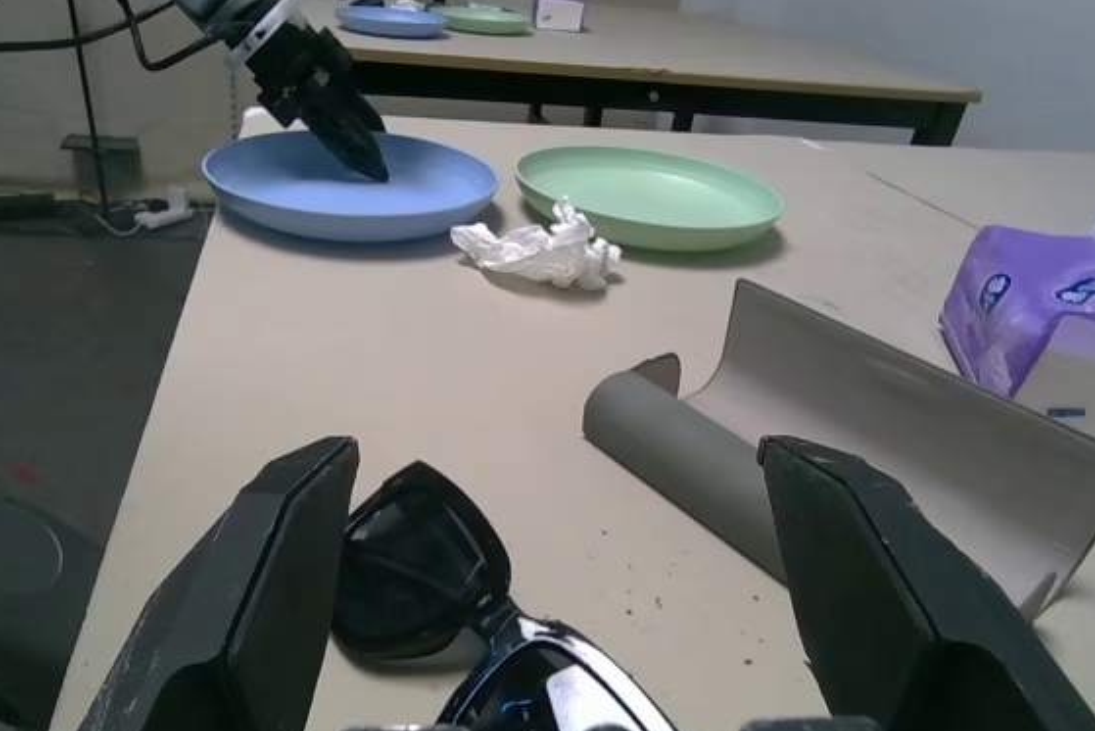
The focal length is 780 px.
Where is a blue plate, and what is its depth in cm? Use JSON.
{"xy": [386, 22], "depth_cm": 122.9}
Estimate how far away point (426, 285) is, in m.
0.407
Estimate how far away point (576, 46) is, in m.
1.349
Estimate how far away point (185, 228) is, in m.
2.449
